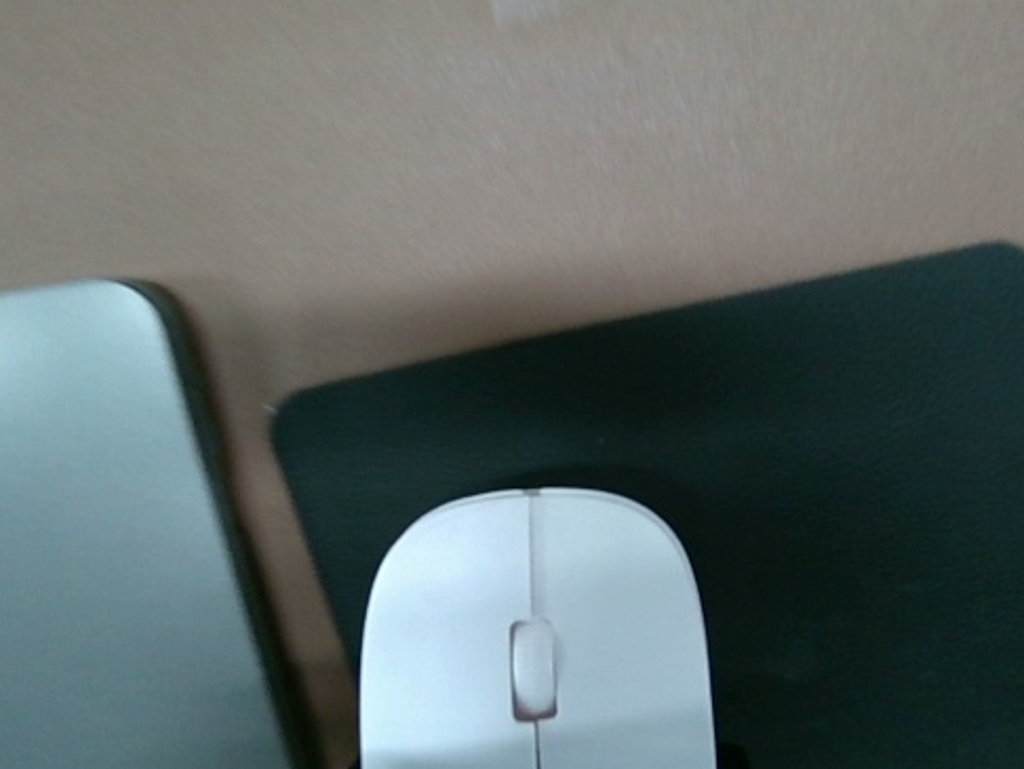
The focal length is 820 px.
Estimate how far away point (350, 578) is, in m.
0.178
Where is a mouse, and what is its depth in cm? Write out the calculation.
Location: (540, 727)
Endpoints: (361, 732), (713, 727)
Size in pixels = √((713 − 361)² + (732 − 727)²) = 352 px
Real size ≈ 5.7 cm
Depth = focal length × real size ÷ size in pixels = 820 × 5.7 ÷ 352 = 13.3 cm
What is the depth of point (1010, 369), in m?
0.168
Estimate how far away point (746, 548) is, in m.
0.178
